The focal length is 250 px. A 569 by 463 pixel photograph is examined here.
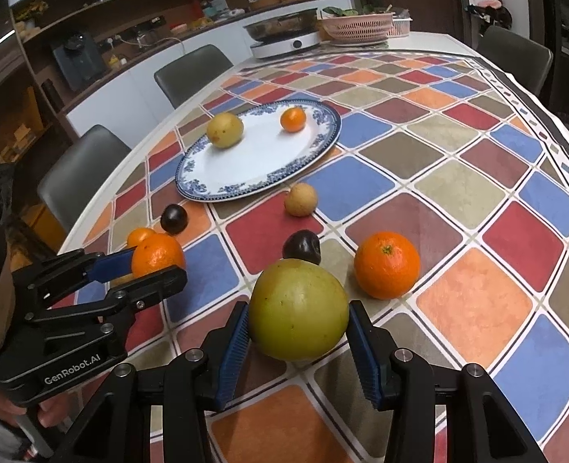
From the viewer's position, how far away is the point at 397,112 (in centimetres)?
27.9

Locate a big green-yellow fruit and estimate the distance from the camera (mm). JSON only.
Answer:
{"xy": [299, 309], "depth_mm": 97}

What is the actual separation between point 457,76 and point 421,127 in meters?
0.262

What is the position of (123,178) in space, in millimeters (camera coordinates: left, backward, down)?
(315, -415, -105)

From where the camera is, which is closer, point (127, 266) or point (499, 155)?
point (127, 266)

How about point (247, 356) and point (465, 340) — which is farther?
point (247, 356)

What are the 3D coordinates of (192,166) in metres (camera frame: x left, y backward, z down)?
(0.121, -0.309, -0.085)

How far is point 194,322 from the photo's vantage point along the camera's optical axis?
174 mm

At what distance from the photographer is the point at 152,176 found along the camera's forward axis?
0.363 meters

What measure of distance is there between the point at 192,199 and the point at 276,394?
20.2cm

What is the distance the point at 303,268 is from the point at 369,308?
2.54 inches

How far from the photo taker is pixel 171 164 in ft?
1.192

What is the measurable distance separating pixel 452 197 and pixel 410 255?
9.5cm

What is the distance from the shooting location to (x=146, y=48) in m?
1.106

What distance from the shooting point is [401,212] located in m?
0.182

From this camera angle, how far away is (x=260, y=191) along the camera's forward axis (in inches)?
9.64

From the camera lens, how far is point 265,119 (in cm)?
34.6

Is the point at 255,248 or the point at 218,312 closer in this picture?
the point at 218,312
